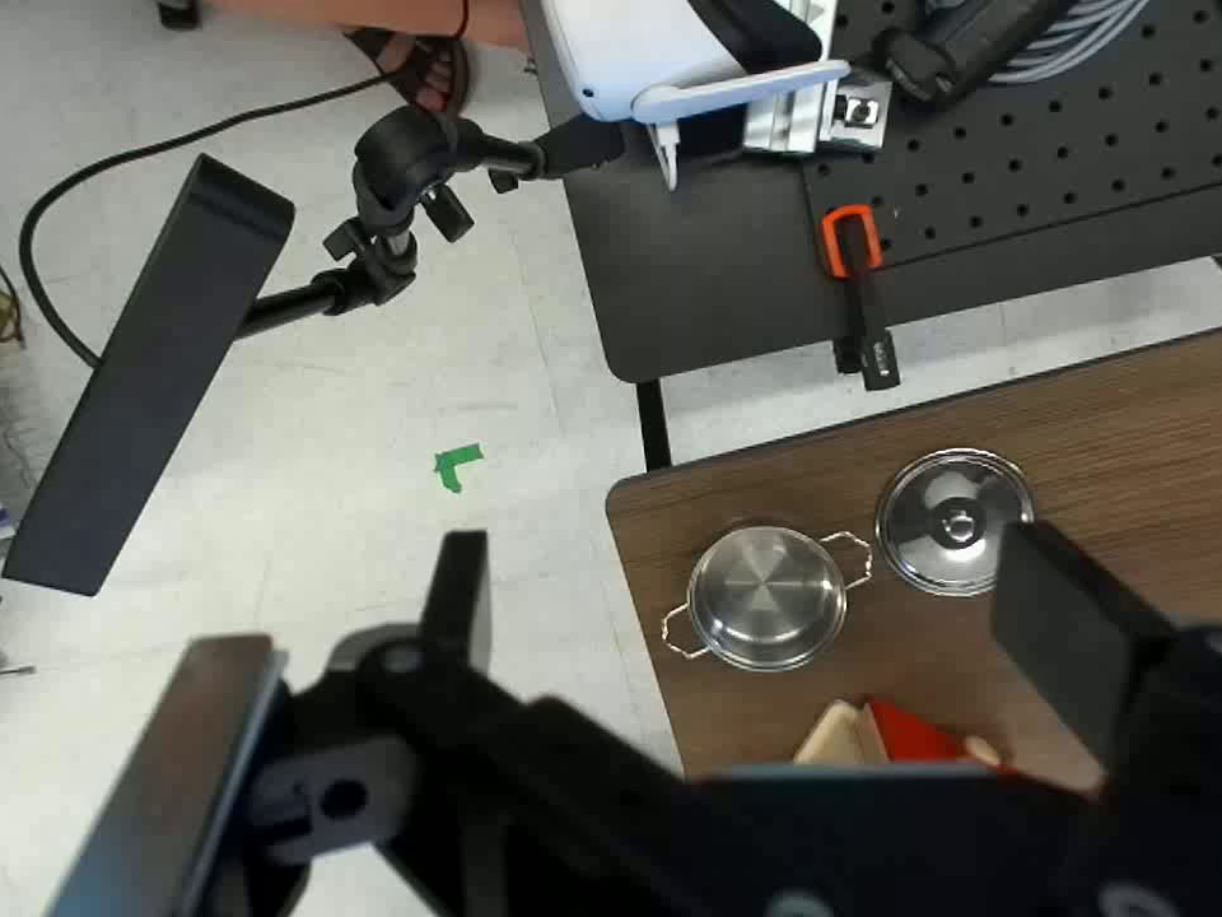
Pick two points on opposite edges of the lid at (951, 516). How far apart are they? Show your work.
Actual span ≈ 9.7 cm
Edges: (911, 582), (991, 453)
Apparent span = √((991 - 911)² + (582 - 453)²) = 152 px
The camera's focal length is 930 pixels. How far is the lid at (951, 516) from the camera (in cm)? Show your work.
Distance from the camera = focal length · actual span / apparent span = 930 · 9.7 / 152 = 59.3 cm
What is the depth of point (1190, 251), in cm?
55.0
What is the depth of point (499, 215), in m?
1.327
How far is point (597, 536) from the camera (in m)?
1.417
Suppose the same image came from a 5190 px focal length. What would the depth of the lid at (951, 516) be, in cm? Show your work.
Distance from the camera = focal length · actual span / apparent span = 5190 · 9.7 / 152 = 331.2 cm
